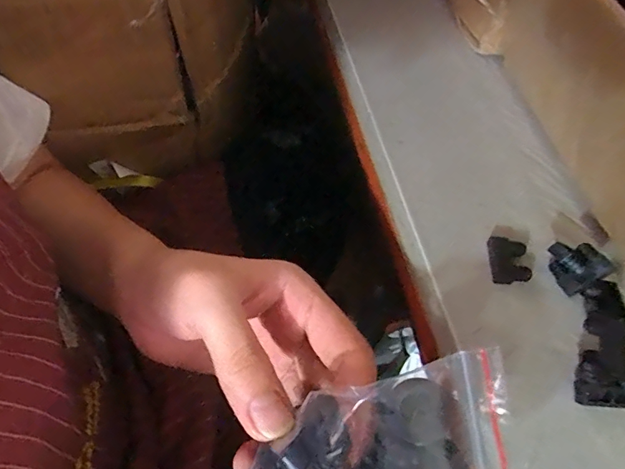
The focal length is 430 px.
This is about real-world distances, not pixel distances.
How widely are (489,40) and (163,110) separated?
0.886 feet

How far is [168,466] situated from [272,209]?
0.265 metres

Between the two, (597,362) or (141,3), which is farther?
(141,3)

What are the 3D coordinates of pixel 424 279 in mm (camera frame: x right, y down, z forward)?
(62, 25, 236)

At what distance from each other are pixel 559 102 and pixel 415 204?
0.109 metres

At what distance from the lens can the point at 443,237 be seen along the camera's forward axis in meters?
0.242

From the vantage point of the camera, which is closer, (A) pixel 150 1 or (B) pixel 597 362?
(B) pixel 597 362

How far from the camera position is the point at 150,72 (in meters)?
0.348

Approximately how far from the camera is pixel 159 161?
0.422 metres

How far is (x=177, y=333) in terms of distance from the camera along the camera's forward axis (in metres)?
0.190

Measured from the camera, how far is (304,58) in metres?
0.456

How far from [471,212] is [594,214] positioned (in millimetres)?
69

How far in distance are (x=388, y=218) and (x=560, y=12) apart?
14.6 centimetres

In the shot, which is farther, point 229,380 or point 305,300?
point 305,300

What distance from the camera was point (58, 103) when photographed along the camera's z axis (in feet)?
1.094

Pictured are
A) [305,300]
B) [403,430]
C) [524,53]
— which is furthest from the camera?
[524,53]

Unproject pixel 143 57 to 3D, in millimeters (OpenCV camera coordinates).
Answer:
(-134, -140, 339)

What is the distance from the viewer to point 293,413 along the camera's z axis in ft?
0.561

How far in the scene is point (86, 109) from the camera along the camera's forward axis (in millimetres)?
347

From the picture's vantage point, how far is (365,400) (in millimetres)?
160

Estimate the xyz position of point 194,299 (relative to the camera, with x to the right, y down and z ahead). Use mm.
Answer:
(-48, 27, 176)

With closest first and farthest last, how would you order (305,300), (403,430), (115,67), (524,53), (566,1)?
(403,430) < (305,300) < (566,1) < (524,53) < (115,67)

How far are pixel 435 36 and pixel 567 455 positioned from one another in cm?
35.5
